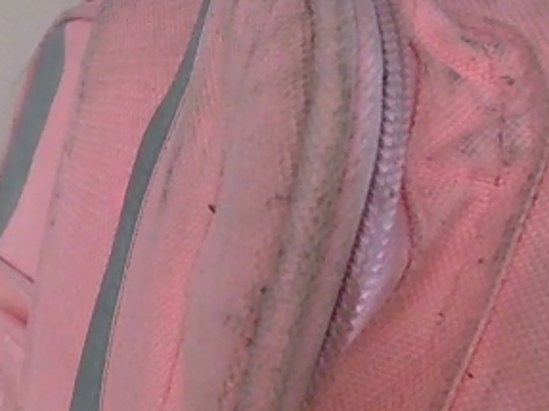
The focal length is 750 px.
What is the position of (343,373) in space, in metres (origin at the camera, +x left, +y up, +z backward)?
(-0.008, -0.020, -0.091)

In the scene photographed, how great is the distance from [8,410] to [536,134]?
0.28m

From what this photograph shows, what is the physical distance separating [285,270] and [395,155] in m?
0.02

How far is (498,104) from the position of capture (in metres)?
0.10

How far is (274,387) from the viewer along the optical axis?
0.257ft

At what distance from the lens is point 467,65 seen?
3.89 inches

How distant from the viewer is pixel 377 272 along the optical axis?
87 mm

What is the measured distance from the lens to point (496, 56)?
99mm

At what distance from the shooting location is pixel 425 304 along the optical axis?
0.09 m

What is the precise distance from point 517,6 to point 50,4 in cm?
40.3

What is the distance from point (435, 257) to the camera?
0.09 m

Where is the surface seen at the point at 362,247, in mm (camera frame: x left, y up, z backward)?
(-10, -5, -86)

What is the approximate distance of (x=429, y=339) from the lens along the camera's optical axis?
0.296 ft

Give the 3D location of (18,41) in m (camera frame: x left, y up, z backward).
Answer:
(0.158, 0.101, -0.459)

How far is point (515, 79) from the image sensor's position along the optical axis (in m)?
0.10

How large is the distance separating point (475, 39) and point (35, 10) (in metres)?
0.41
